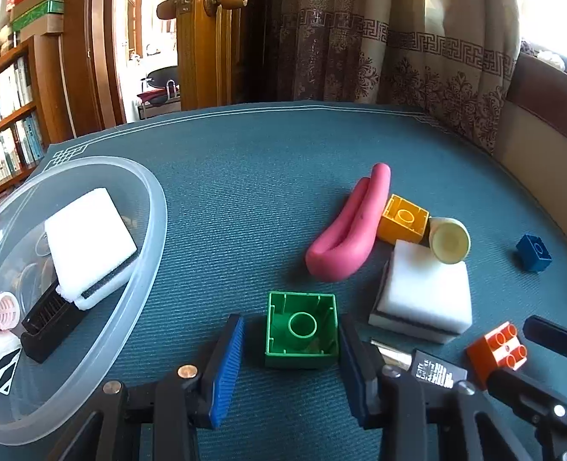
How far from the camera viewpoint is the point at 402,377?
0.222 ft

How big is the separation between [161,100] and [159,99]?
0.032 m

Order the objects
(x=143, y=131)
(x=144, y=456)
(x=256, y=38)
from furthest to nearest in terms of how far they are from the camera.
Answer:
1. (x=256, y=38)
2. (x=143, y=131)
3. (x=144, y=456)

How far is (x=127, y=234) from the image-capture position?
0.114m

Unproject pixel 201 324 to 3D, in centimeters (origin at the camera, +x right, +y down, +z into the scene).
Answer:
(-4.3, 4.8, 12.4)

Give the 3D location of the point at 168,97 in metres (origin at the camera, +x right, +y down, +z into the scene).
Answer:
(-1.173, -1.385, 2.251)

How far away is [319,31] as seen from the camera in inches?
19.25

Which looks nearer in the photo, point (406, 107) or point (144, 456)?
point (144, 456)

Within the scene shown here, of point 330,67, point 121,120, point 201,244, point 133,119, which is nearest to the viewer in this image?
point 201,244

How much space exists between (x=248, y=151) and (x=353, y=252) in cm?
18.1

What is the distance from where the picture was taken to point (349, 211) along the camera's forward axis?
17.4cm

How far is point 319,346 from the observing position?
0.367 ft

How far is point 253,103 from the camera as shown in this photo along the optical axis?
40.0 centimetres

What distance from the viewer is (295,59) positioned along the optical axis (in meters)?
0.570

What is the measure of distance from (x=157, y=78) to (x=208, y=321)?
2797mm

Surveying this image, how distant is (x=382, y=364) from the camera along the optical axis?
0.077m

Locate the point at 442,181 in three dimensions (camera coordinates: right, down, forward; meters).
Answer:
(0.181, -0.060, 0.257)

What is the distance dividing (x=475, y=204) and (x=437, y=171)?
63 mm

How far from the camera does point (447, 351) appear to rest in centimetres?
11.7

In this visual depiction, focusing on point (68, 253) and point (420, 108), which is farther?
point (420, 108)

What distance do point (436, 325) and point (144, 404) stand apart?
133 millimetres

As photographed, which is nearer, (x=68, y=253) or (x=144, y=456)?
(x=144, y=456)

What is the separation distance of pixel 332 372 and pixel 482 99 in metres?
0.523
